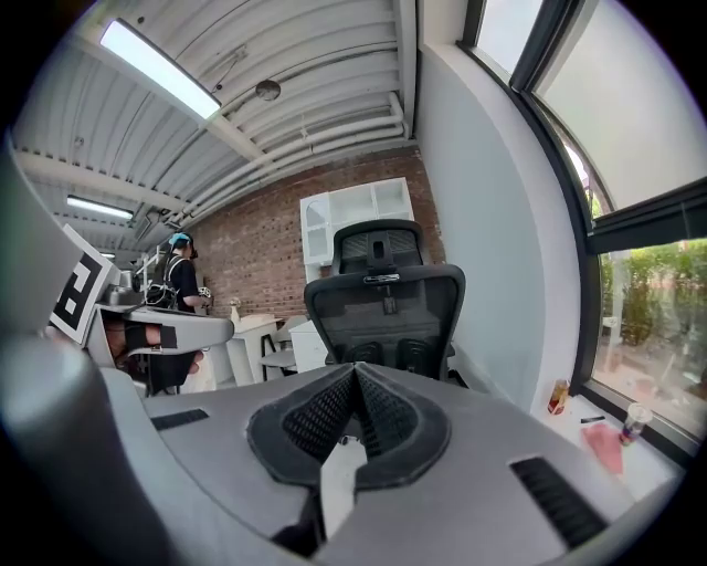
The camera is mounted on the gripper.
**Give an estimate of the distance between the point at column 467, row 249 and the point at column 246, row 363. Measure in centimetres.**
219.6 centimetres.

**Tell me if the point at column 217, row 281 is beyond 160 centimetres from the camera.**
Yes.

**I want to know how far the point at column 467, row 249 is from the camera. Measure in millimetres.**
1041 millimetres.

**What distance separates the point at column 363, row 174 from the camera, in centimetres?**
173.2 centimetres.

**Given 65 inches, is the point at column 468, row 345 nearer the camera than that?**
Yes.

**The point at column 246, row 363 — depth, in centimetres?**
141.5 centimetres.

